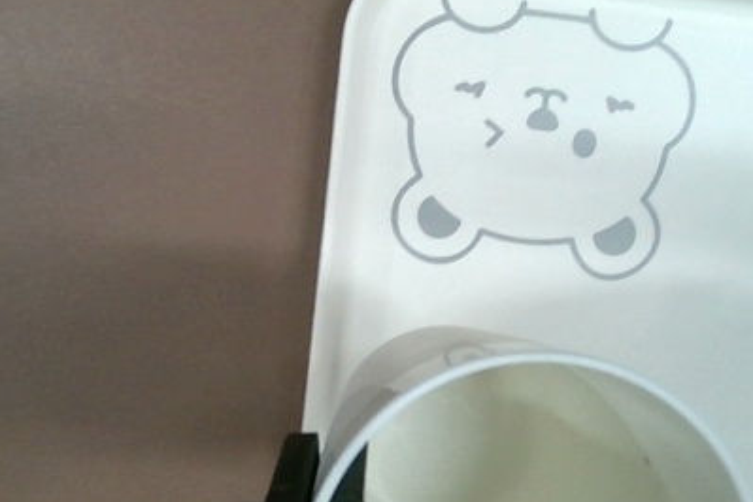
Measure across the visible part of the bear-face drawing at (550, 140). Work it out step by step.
Real size ≈ 9.0 cm
Endpoints: (408, 123), (667, 154)
Apparent size = √((667 - 408)² + (154 - 123)²) = 261 px
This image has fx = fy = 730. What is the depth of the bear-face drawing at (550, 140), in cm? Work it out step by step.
Distance from the camera = focal length × real size / apparent size = 730 × 9.0 / 261 = 25.2 cm
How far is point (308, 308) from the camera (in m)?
0.256
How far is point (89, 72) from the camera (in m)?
0.242
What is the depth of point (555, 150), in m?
0.249
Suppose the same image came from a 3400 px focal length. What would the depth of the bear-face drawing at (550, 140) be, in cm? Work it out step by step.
Distance from the camera = focal length × real size / apparent size = 3400 × 9.0 / 261 = 117.2 cm
